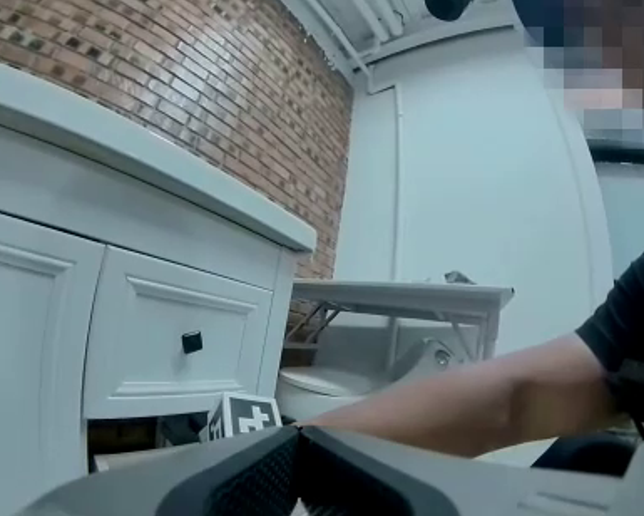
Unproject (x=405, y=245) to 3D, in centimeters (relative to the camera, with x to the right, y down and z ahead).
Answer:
(42.1, -6.7, 127.2)

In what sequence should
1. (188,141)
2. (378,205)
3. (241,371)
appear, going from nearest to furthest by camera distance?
(241,371)
(188,141)
(378,205)

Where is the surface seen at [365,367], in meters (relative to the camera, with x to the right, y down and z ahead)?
(0.221, 0.525, 1.153)

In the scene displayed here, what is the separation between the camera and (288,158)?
1167 millimetres

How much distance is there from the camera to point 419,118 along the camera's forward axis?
1.428 metres

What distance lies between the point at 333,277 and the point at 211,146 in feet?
2.988

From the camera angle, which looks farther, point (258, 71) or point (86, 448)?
point (258, 71)

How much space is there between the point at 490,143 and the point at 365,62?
114.1 cm

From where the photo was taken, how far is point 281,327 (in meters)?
0.472

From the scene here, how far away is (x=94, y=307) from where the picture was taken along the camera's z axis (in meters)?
0.223

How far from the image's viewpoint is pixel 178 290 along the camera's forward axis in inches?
12.41

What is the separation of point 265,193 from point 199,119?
386 millimetres

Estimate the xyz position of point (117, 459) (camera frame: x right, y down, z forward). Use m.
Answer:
(-0.286, 0.284, 0.219)

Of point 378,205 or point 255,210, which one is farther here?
point 378,205

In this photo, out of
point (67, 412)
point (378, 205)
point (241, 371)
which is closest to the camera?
point (67, 412)

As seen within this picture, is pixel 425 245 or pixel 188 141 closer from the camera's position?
pixel 188 141

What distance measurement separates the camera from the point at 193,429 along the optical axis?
1.530 feet

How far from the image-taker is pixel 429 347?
2.265ft

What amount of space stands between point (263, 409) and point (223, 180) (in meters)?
0.311

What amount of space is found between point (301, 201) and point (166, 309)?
1003 millimetres

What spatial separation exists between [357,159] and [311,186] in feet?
1.491

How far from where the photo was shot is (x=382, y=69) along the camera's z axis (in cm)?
167.7

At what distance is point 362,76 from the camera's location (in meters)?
1.757
